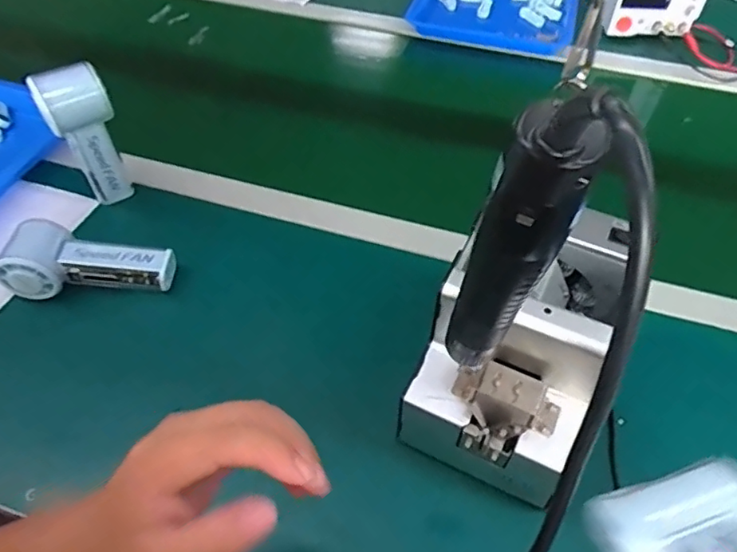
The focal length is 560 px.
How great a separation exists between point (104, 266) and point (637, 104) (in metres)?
0.886

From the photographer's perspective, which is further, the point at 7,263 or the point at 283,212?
the point at 283,212

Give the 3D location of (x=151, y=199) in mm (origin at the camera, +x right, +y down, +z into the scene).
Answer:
(-248, -87, 642)

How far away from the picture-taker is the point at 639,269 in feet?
0.512

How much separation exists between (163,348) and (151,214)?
0.158m

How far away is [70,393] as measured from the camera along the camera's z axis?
1.924 feet

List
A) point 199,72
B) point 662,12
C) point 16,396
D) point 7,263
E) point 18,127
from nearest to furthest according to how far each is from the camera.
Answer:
1. point 7,263
2. point 16,396
3. point 18,127
4. point 662,12
5. point 199,72

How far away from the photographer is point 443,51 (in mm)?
955

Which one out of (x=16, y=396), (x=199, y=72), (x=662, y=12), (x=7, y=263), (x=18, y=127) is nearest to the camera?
(x=7, y=263)

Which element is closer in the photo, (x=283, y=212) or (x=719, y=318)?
(x=719, y=318)

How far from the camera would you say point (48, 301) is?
21.73 inches

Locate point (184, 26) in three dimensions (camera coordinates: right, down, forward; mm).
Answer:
(-312, -423, 952)

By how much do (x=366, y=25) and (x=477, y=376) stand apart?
0.825 metres

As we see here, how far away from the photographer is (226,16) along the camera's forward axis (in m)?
0.929

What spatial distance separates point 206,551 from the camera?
0.237 metres

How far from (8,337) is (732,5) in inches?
47.42

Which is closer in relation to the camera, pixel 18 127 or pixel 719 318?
pixel 719 318

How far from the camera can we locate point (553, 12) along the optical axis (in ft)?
3.111

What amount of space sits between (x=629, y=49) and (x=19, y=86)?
34.77 inches

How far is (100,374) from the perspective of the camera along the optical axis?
59.1cm

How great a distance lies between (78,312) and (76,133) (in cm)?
18.0

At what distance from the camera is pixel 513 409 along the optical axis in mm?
377

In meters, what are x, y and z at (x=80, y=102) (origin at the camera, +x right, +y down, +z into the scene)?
(-0.278, -0.168, 0.542)
